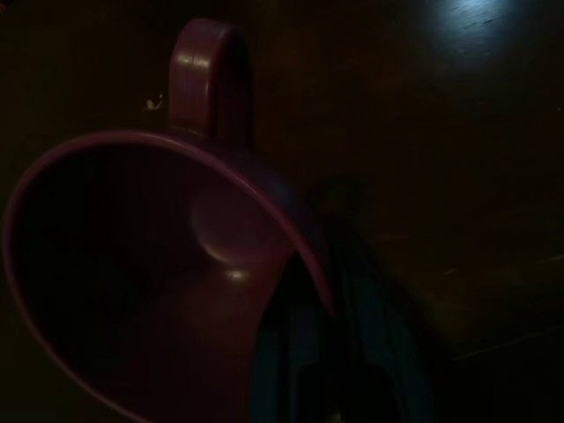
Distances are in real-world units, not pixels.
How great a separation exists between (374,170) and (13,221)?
0.469 feet

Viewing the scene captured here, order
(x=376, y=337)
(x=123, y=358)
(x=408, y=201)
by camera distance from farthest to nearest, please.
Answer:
(x=408, y=201) → (x=123, y=358) → (x=376, y=337)

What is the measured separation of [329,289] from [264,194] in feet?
0.080

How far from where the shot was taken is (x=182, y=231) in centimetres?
13.8

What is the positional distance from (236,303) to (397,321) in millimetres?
80

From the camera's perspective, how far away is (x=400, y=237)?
164mm

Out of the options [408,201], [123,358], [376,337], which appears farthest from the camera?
[408,201]

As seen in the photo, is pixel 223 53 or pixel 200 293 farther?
pixel 200 293

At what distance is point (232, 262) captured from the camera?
0.143 meters

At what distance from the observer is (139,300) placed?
0.133 m

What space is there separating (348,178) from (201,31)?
0.106m

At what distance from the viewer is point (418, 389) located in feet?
0.206

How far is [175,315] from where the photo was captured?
0.137 metres

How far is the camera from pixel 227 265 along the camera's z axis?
14.4 cm

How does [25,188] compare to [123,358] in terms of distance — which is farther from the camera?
[123,358]

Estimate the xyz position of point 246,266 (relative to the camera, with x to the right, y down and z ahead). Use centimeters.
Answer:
(-1.4, 2.3, 14.3)

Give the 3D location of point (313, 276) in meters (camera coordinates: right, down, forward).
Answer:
(0.007, 0.015, 0.076)

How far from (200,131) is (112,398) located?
80mm

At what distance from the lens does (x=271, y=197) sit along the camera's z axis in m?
0.073

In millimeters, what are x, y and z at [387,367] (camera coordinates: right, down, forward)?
(19, 29, 65)

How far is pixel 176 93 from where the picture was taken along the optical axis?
8.9 cm

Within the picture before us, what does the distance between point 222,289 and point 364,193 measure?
8.1 centimetres
